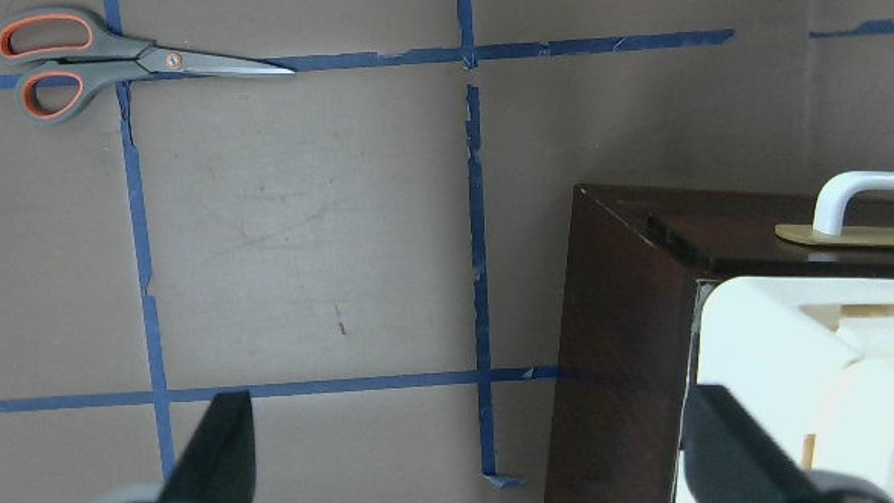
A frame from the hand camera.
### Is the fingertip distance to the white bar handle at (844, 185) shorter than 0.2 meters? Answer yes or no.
No

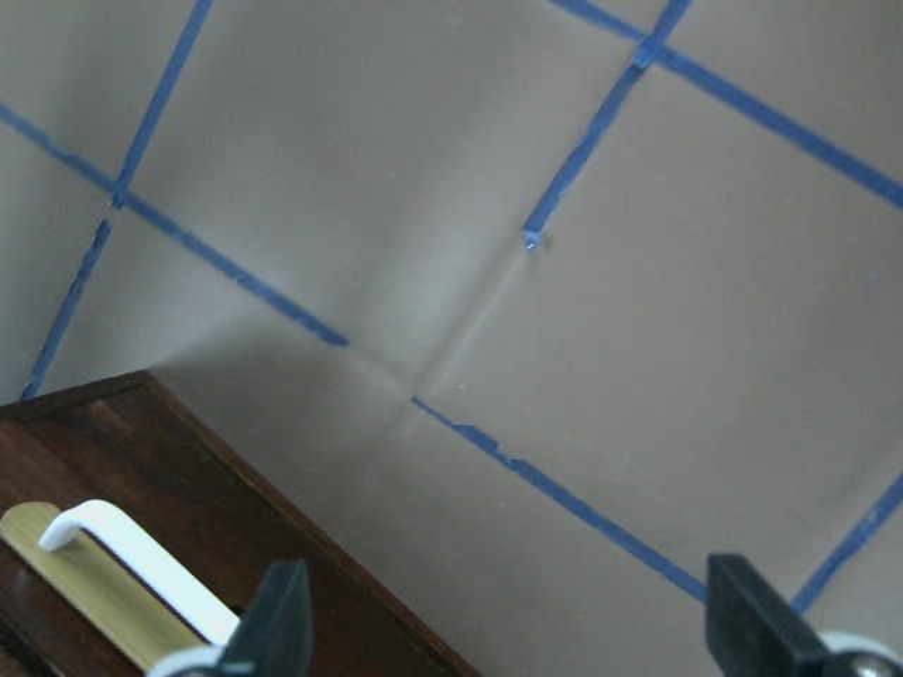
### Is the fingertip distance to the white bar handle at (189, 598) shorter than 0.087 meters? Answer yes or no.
No

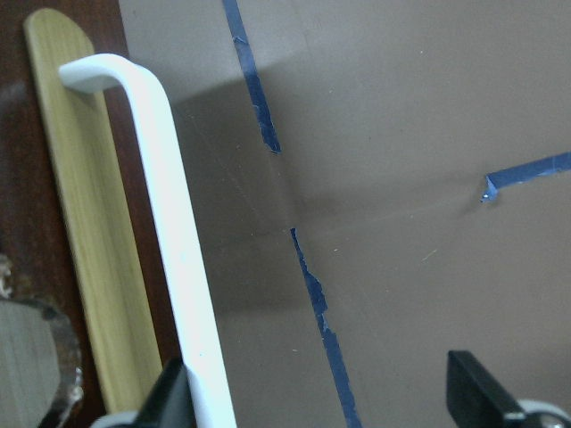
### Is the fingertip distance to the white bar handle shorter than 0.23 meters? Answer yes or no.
Yes

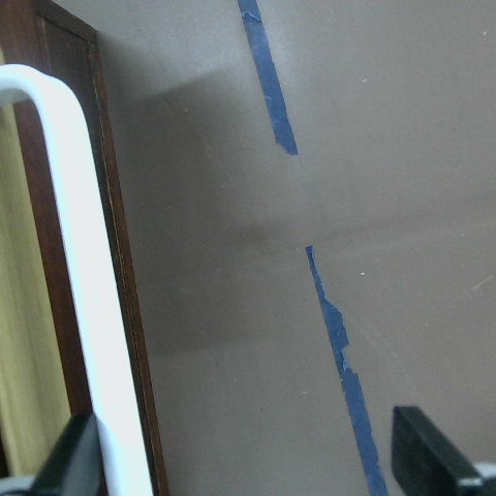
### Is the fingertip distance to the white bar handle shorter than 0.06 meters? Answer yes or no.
No

